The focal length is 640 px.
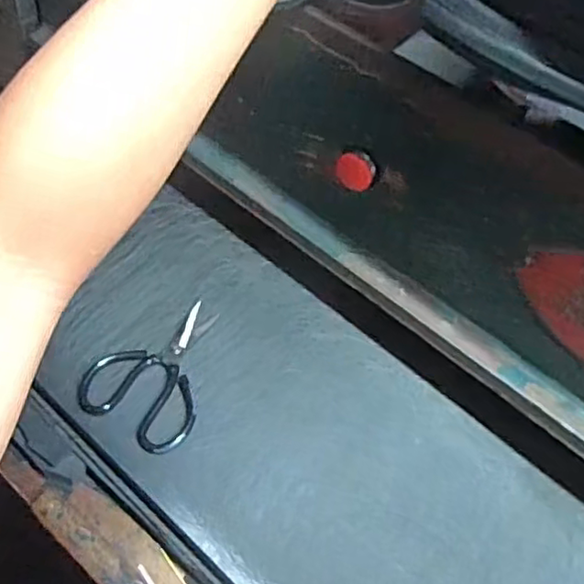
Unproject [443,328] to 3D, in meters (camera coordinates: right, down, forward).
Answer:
(0.147, 0.042, 0.678)

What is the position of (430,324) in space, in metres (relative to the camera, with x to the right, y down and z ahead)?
(0.135, 0.038, 0.682)

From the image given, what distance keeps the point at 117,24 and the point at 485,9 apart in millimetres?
257

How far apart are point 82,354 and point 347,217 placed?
32.2 cm

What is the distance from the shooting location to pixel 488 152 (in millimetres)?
579

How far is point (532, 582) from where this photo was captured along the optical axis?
2.059 ft

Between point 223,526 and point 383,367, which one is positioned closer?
point 223,526

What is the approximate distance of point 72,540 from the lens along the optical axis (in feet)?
1.999

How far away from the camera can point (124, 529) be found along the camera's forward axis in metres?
0.656

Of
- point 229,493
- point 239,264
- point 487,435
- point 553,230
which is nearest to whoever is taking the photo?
point 553,230

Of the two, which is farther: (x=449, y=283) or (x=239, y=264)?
(x=239, y=264)

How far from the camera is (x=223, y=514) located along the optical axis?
62.3cm

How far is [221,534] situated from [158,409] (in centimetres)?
15.2

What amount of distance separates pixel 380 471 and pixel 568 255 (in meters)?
0.270

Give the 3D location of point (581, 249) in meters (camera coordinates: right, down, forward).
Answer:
(0.220, -0.027, 0.554)

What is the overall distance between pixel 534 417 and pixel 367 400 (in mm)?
162

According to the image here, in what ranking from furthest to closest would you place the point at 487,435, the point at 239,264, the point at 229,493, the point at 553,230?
the point at 239,264 > the point at 487,435 > the point at 229,493 > the point at 553,230

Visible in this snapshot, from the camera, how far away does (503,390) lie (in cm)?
66.0

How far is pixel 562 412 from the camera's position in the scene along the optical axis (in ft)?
2.104

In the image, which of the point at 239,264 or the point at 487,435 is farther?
the point at 239,264

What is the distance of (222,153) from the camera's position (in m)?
0.736

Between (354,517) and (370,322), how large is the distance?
232mm

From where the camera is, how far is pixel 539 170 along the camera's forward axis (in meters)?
0.557
